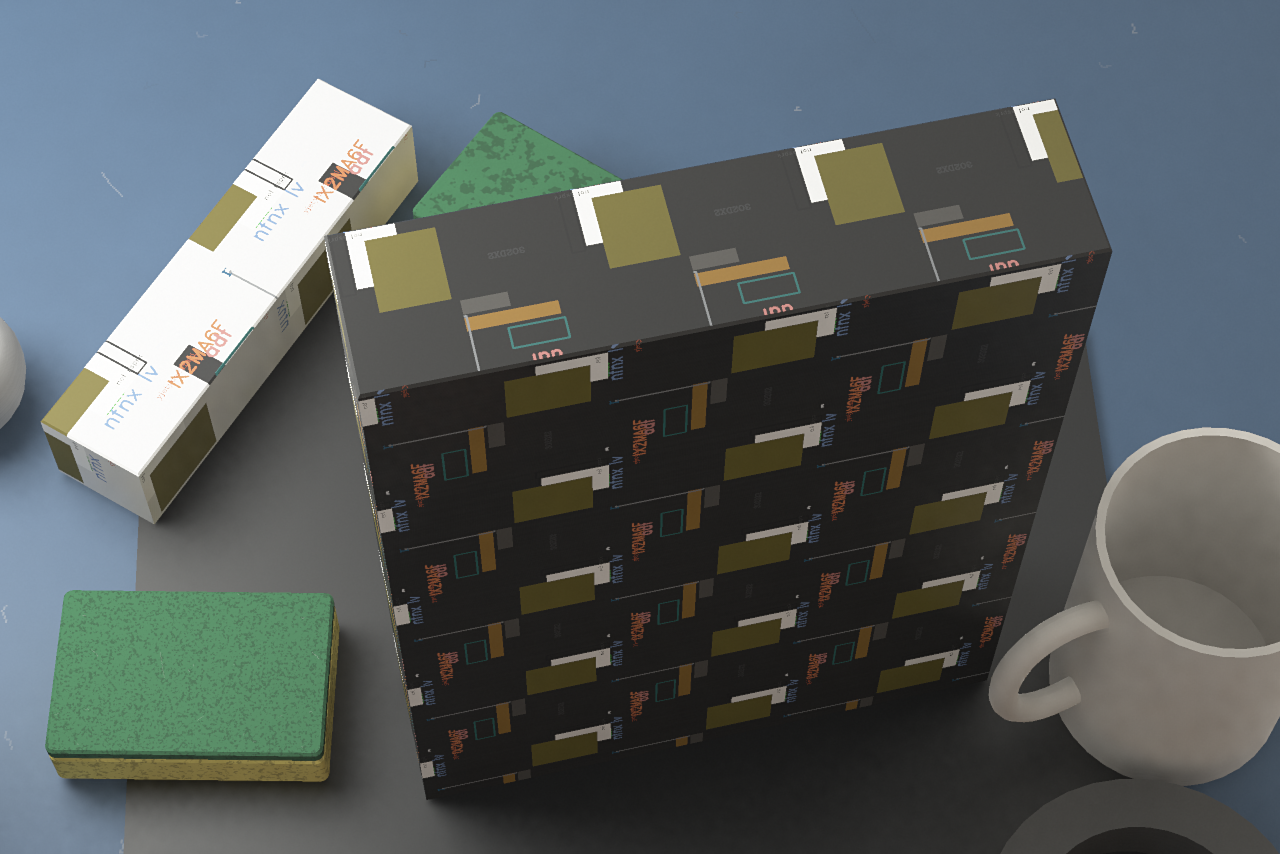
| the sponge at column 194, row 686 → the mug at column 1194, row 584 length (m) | 0.366 |
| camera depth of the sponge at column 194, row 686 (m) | 0.955 |
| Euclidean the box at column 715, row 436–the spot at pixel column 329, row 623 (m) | 0.243 |
